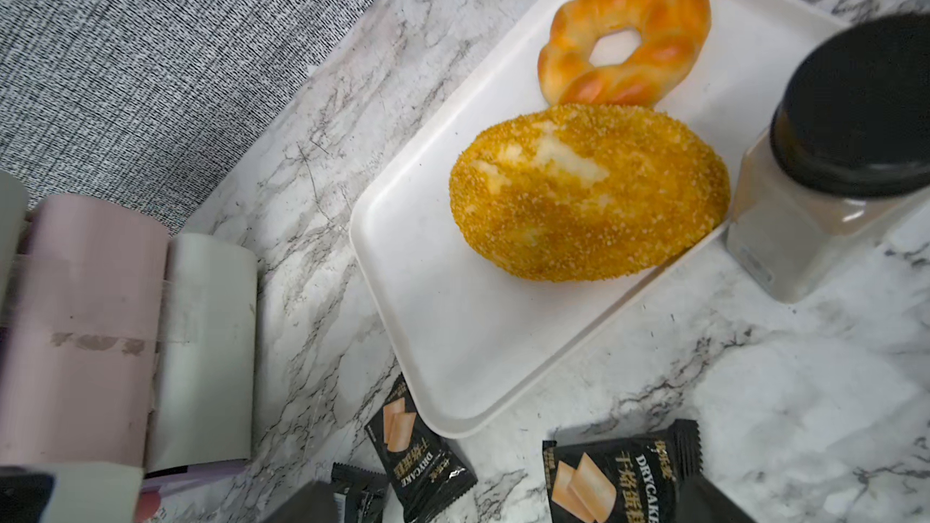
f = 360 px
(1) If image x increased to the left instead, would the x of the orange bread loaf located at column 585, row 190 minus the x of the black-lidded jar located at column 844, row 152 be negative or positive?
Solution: positive
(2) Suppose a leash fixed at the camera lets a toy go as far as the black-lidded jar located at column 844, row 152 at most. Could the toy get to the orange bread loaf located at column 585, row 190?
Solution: no
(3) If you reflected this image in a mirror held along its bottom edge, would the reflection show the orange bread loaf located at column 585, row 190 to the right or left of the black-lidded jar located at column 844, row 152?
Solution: left
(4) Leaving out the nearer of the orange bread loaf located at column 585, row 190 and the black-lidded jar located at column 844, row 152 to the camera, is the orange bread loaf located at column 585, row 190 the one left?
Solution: yes
